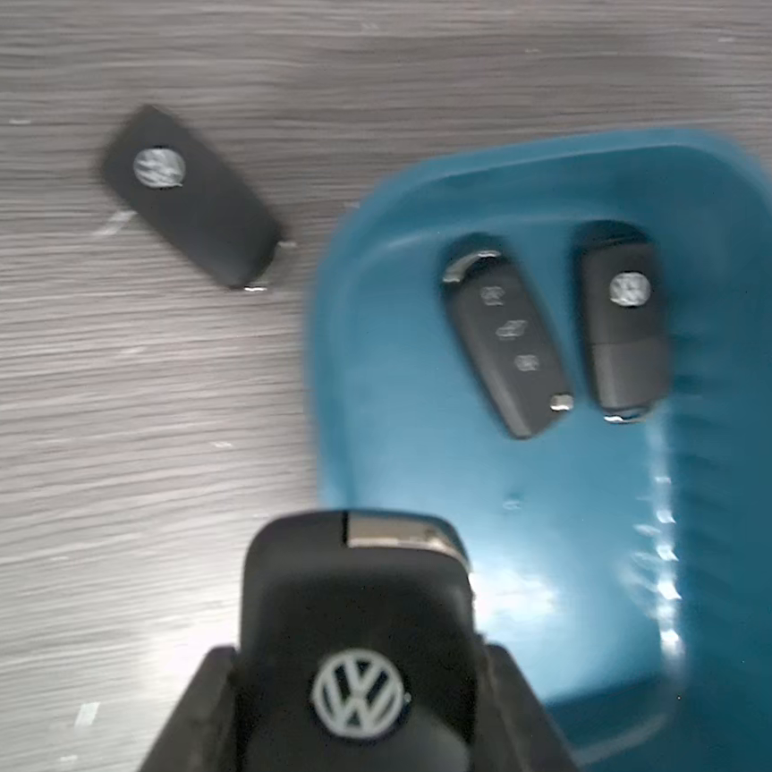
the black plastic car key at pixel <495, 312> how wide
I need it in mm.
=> approximately 30 mm
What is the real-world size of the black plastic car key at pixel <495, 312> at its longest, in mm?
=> approximately 66 mm
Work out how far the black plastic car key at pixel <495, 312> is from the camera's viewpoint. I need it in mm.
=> approximately 215 mm
